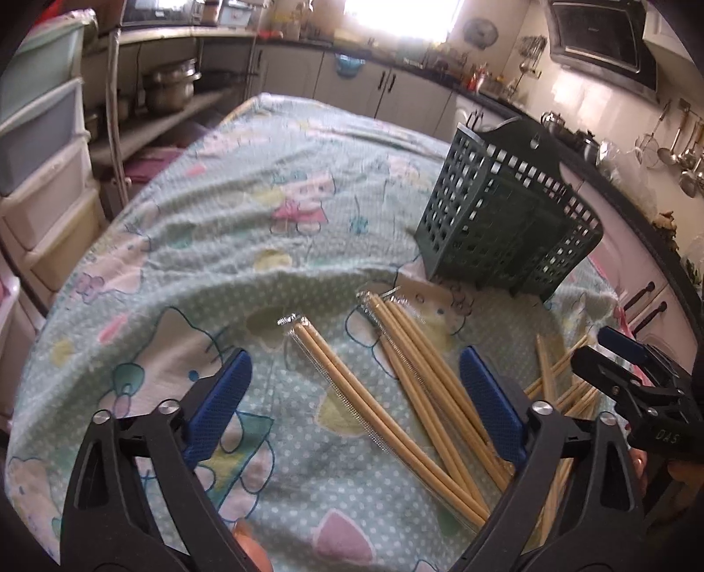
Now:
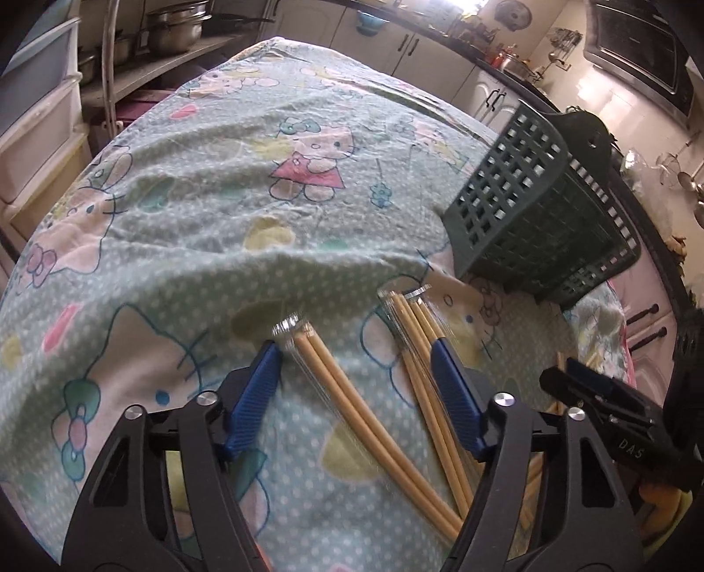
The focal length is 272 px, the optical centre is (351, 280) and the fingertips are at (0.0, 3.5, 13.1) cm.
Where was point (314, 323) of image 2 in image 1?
[310, 319]
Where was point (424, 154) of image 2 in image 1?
[397, 186]
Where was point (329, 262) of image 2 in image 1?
[316, 276]
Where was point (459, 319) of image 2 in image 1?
[430, 311]
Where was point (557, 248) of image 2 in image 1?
[511, 241]
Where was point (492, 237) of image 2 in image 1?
[447, 241]
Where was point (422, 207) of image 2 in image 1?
[395, 230]
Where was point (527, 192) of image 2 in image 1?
[466, 198]
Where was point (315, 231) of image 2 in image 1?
[307, 255]
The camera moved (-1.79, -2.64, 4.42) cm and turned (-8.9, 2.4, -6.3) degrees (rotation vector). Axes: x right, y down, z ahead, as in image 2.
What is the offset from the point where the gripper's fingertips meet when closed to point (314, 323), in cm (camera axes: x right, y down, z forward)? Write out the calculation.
Same point in image 1: (310, 319)
Lens distortion: small
Corrected for the turn = (310, 319) rotated by (8.9, -2.4, 6.3) degrees = (297, 271)
Disparity in y = 271 − 323 = -52 px
Pixels from centre = 271 − 280 = -9 px
Depth = (focal length × move down − pixels from centre × move ahead) ÷ disparity = (272 × (-2.64) − (-9) × 4.42) ÷ (-52) = (-718.08 − (-39.78)) ÷ (-52) = -678.3 ÷ (-52) = 13.0 cm
Right of the camera = (x − centre x) × depth ÷ focal length = (314 − 351) × 13.0 ÷ 272 = -1.8 cm
Down from the camera = (y − centre y) × depth ÷ focal length = (323 − 280) × 13.0 ÷ 272 = 2.1 cm
Offset = (right, down, depth) − fingertips = (-1.8, 2.1, 13.0) − (0.0, 3.5, 13.1) = (-1.8, -1.4, -0.1) cm
Between the fingers? maybe
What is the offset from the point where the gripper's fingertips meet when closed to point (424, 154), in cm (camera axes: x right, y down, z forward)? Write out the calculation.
Same point in image 1: (397, 186)
Lens distortion: too large to triangulate
Depth by eye ≈ 26.7 cm
Right of the camera ≈ 8.0 cm
Down from the camera ≈ -13.8 cm
Offset = (right, down, depth) − fingertips = (8.0, -13.8, 26.7) − (0.0, 3.5, 13.1) = (8.0, -17.3, 13.6) cm
Between the fingers? no
